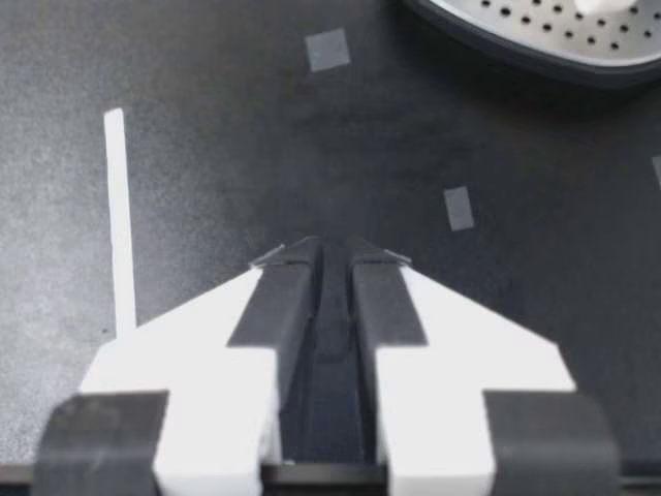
Next, the distance between the spot at pixel x=431, y=261 and the spot at pixel x=535, y=258. Report lengths in cm.
Answer:
4.4
Does the spot at pixel x=628, y=455 lie farther from the camera than the spot at pixel x=230, y=17? Answer yes or no.
Answer:
No.
What is the direct line distance between the spot at pixel x=522, y=145 and the spot at pixel x=628, y=455 (cm)?
Answer:
13.6
Depth reading at the spot at pixel x=52, y=329 (cm)?
Answer:
29.7
What's the straight distance from the spot at pixel x=230, y=17 over to the spot at pixel x=52, y=329 (cm)?
Answer:
17.1
From this vantage point, how far off is the spot at pixel x=522, y=145 (cm)?
Answer:
29.2
camera to the spot at pixel x=431, y=261 distance pls
Report lengths in cm.
Answer:
28.5
